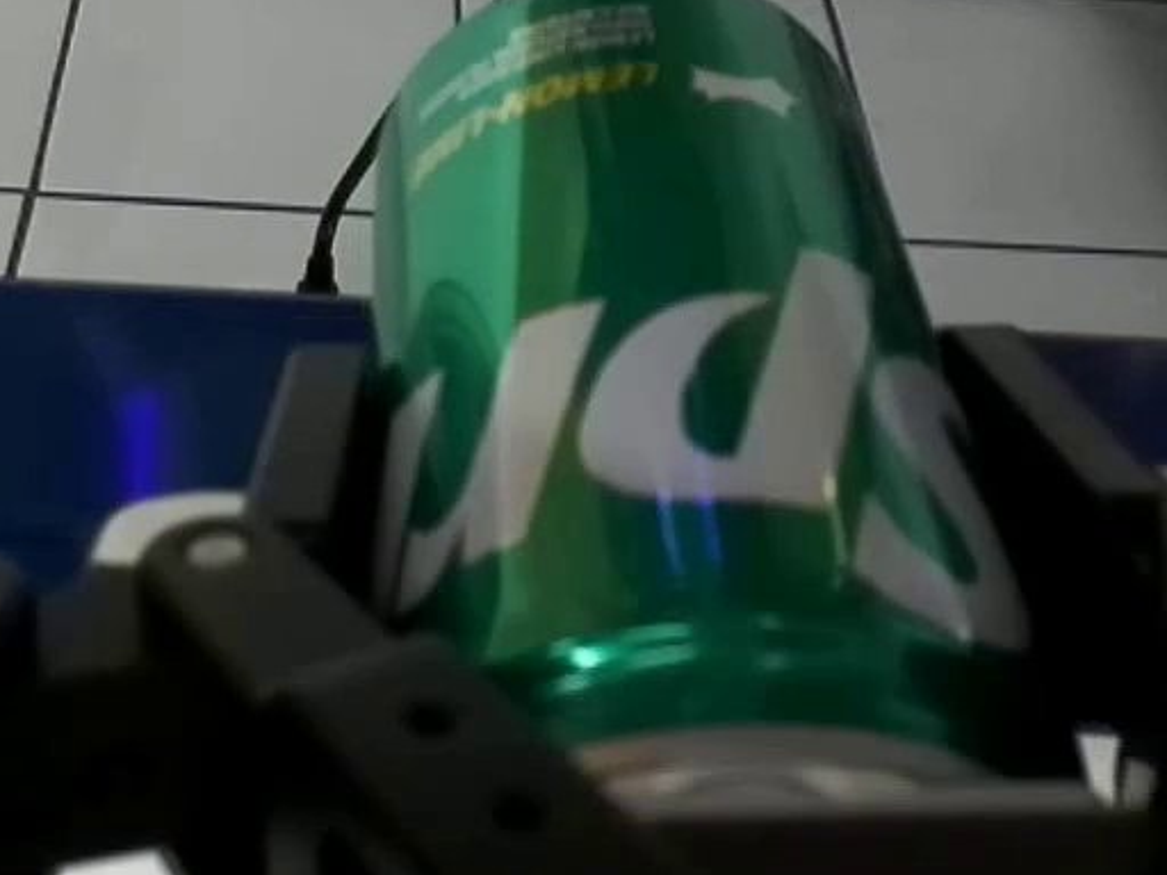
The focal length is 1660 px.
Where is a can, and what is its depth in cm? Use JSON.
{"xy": [687, 541], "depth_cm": 12.4}
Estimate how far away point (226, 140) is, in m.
0.814
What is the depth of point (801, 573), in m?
0.122
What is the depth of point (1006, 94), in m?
0.871
